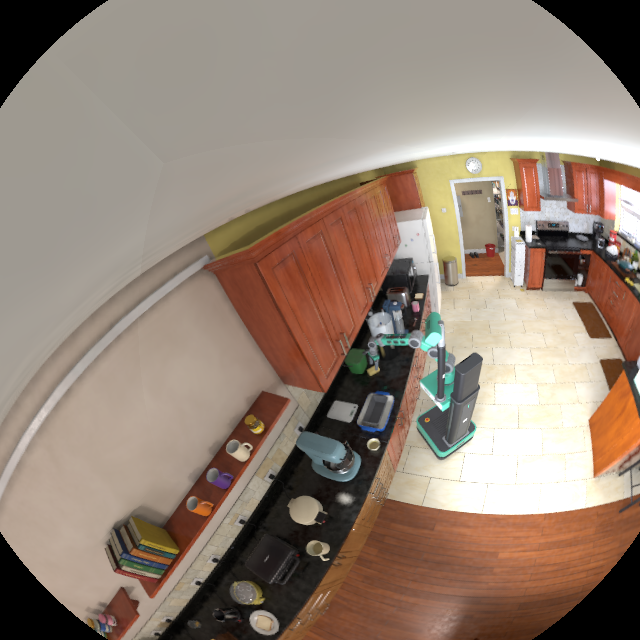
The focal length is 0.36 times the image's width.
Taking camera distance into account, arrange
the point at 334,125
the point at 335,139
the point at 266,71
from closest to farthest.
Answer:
the point at 266,71 → the point at 334,125 → the point at 335,139

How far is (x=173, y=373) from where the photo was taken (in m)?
0.868

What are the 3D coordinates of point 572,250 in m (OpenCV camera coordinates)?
(4.212, -1.159, 2.052)

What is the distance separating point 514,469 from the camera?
131.8 cm

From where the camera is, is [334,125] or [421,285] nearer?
[334,125]

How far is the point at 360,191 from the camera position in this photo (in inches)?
66.77

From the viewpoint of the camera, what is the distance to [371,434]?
4.899 ft

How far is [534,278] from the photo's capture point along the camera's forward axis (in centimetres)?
280.7

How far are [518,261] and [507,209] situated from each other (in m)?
0.954

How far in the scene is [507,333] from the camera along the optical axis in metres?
2.623

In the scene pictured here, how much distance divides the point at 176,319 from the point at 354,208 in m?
1.467

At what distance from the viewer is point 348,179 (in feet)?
7.597

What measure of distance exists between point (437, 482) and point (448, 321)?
249.4 cm

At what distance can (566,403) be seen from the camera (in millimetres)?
1421

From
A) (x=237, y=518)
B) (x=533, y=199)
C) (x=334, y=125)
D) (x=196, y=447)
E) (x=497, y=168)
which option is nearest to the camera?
(x=334, y=125)

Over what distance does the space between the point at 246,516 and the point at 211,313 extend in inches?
52.84

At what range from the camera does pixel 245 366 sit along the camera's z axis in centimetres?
122.1

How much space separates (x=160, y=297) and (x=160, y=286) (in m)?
0.061

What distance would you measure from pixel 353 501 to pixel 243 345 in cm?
117.7

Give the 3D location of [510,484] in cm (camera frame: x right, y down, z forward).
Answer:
(177.4, 153.2, 123.0)

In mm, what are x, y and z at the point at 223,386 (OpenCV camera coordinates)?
(-499, 344, 1093)
